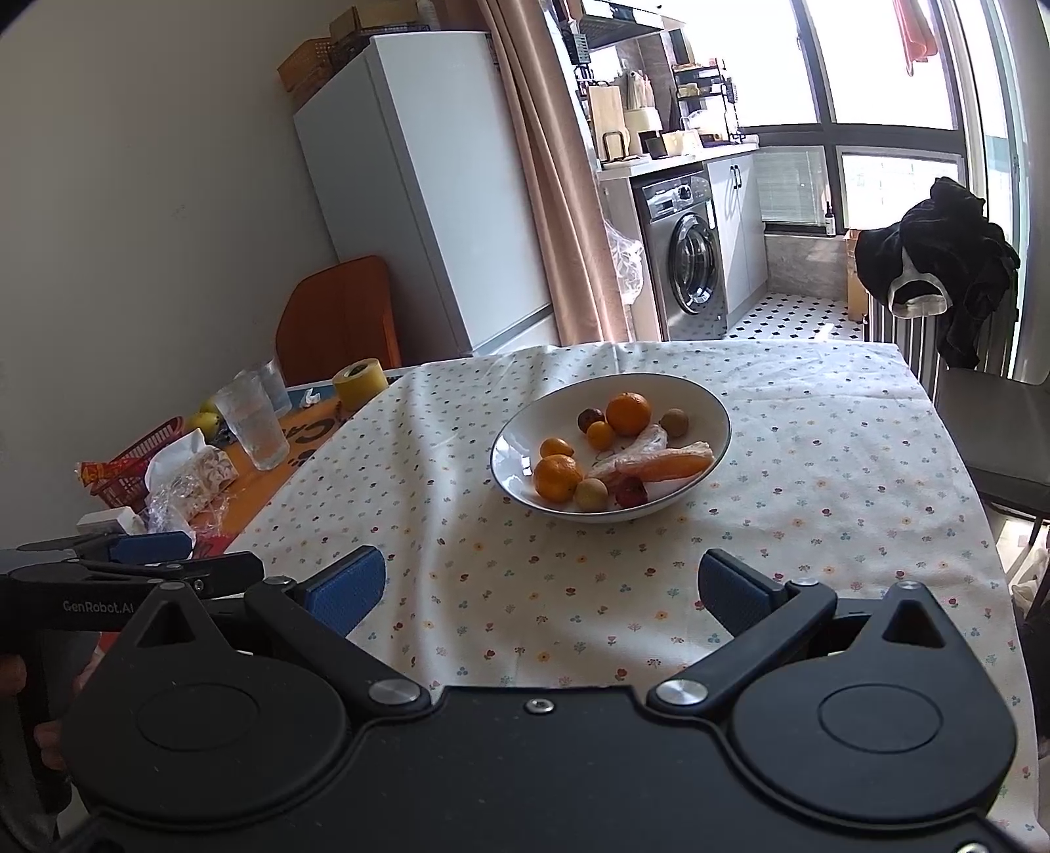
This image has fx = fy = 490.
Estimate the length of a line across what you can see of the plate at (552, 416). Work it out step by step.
Physical size ≈ 20.3 cm
Edge pixels: (494, 478), (729, 419)
Apparent size = √((729 − 494)² + (478 − 419)²) = 242 px
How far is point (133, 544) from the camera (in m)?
0.218
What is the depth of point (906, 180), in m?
1.821
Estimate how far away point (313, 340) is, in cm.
131.5
